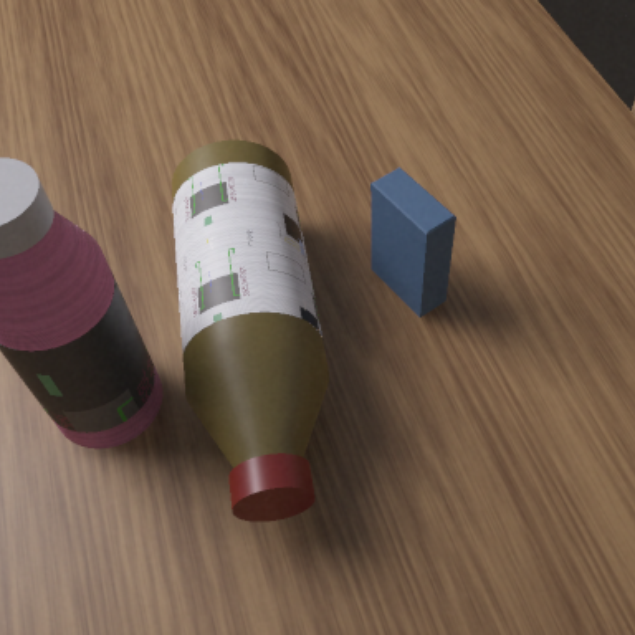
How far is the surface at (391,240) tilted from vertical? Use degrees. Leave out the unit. 0
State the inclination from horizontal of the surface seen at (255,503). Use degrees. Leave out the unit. 90
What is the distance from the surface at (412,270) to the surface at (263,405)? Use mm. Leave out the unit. 98
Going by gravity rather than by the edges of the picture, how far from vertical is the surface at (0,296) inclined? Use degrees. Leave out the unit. 22
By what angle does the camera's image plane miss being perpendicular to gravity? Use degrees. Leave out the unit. 35
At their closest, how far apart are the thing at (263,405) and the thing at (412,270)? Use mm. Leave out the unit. 31
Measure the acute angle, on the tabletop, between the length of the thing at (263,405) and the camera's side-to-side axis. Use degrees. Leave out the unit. 81
